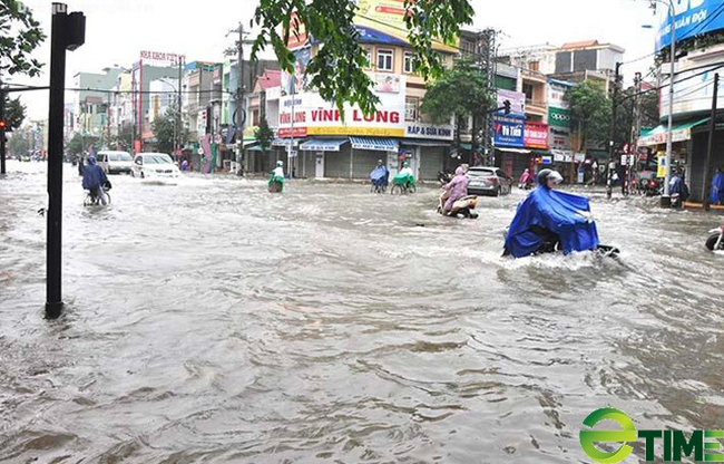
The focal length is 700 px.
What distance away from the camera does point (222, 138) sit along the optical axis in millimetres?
62312

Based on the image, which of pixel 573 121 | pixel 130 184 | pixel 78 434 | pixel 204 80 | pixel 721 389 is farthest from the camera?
pixel 204 80

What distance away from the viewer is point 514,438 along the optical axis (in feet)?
12.1

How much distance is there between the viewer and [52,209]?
5566mm

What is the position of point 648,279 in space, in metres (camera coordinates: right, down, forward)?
(3.68, 0.61, 8.94)

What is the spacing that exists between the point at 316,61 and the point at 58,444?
2741mm

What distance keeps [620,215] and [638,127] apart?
3352 centimetres

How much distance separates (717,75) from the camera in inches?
867

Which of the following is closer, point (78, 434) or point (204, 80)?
point (78, 434)

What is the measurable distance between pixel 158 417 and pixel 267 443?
72cm

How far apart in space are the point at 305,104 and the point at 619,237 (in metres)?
34.7

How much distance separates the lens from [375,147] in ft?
144

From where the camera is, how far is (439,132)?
47.0 m

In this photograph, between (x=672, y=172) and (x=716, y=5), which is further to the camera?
(x=672, y=172)

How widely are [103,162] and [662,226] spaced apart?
99.2 feet

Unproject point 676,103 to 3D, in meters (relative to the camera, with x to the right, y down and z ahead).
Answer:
(11.80, -4.82, 26.12)

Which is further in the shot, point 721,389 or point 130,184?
point 130,184

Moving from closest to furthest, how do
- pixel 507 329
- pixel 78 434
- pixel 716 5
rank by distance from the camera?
pixel 78 434
pixel 507 329
pixel 716 5

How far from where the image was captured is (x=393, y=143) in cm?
4466

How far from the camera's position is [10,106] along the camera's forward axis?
37688 millimetres

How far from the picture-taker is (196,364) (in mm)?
4926

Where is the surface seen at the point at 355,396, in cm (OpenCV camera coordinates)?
(-4, 102, 433)

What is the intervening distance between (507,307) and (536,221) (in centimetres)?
289
